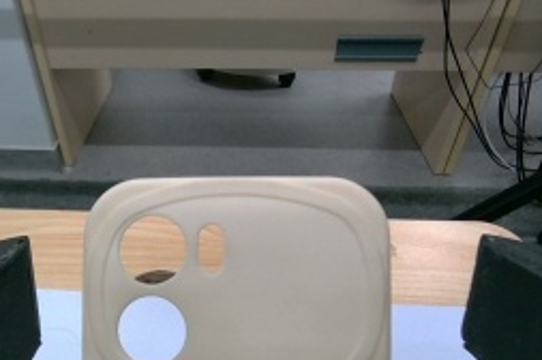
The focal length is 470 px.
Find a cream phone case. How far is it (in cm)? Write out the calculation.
Location: (238, 322)
Edge pixels: (84, 329), (388, 329)
Apparent span = 388 − 84 = 304 px
Actual span ≈ 8.1 cm
Distance from the camera = focal length × actual span ÷ apparent span = 470 × 8.1 ÷ 304 = 12.5 cm
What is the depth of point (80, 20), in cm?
121.1
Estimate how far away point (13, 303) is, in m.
0.09
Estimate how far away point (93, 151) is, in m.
1.58
